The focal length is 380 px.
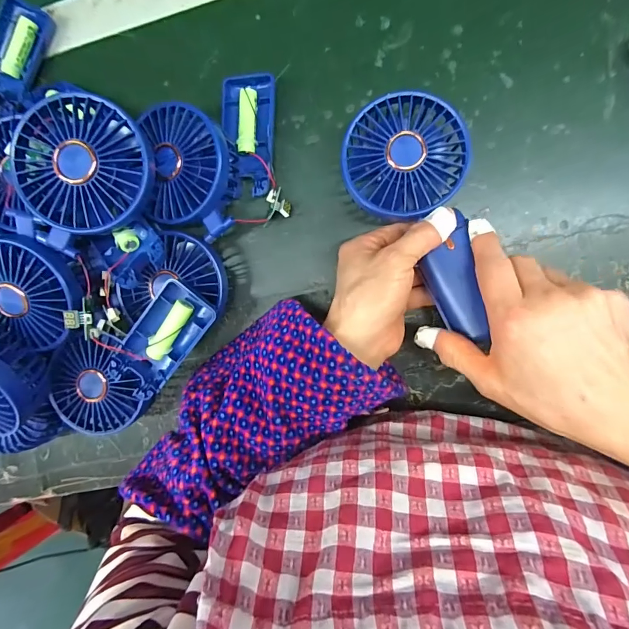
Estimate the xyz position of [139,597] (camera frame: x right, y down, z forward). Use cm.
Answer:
(-9.7, 15.6, 21.2)

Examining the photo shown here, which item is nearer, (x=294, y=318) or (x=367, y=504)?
(x=367, y=504)

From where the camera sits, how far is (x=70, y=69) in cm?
31.4

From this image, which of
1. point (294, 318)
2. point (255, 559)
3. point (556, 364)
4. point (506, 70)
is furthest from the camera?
point (506, 70)

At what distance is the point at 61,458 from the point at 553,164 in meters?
0.502

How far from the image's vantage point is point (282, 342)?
25.5 centimetres

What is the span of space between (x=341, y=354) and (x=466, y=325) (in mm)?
94

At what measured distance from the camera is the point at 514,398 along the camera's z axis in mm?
228

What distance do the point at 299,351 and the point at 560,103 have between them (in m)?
0.275

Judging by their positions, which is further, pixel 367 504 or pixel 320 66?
pixel 320 66

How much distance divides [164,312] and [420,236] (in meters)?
0.191

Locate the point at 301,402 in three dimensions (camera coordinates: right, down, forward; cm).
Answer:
(-1.0, 5.7, 24.9)

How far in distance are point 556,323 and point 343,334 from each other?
0.383ft

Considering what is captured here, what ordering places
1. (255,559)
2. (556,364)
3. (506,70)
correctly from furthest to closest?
(506,70) > (556,364) > (255,559)

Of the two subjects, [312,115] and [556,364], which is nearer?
[556,364]

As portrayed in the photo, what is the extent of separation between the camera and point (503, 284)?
230 millimetres

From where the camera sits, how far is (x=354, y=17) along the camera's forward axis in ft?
0.965

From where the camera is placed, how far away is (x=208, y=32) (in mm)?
303

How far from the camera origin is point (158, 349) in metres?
0.284

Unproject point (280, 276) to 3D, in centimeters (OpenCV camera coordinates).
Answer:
(-3.0, -3.3, 32.7)

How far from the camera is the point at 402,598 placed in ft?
0.552

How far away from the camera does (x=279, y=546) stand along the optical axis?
18.5 centimetres

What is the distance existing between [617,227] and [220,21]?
1.170 ft
